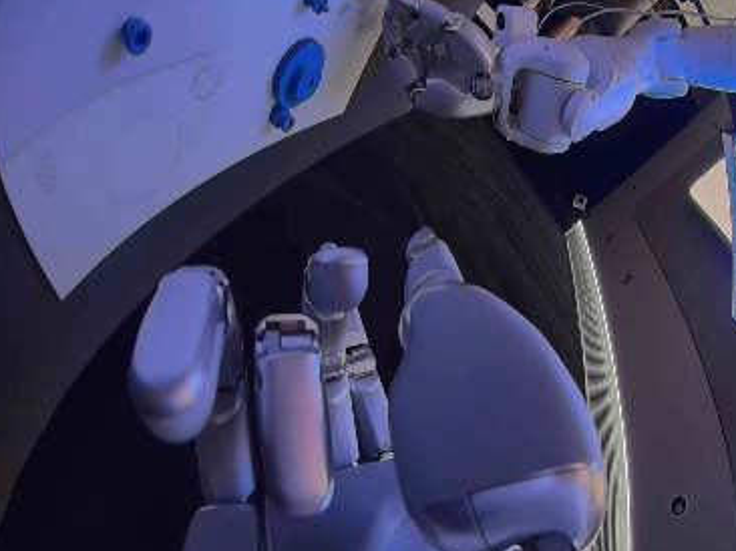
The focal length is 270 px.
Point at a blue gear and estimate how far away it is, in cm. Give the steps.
Location: (298, 75)
Edges: (283, 104), (316, 40)
Size in pixels = √((316 - 283)² + (104 - 40)²) = 72 px
Real size ≈ 5.9 cm
Distance = focal length × real size / size in pixels = 270 × 5.9 / 72 = 22.1 cm
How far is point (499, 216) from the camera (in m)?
1.620
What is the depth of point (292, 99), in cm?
22.5
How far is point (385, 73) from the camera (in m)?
0.424
